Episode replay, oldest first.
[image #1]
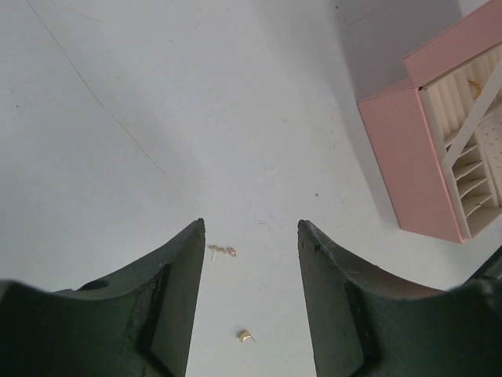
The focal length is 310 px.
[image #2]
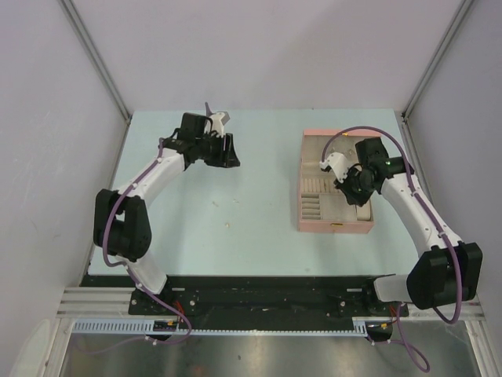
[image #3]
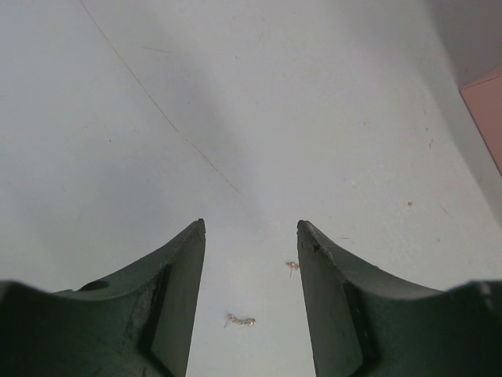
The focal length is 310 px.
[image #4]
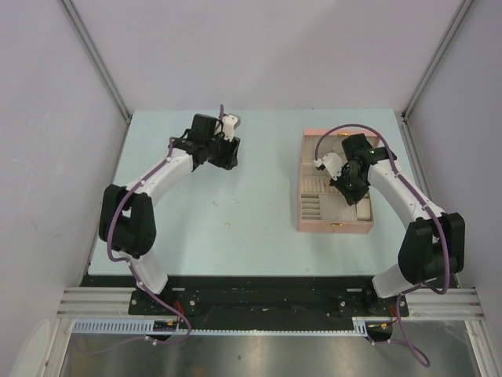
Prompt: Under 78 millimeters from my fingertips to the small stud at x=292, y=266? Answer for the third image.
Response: no

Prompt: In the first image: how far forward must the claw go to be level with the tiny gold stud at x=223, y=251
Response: about 63 millimeters

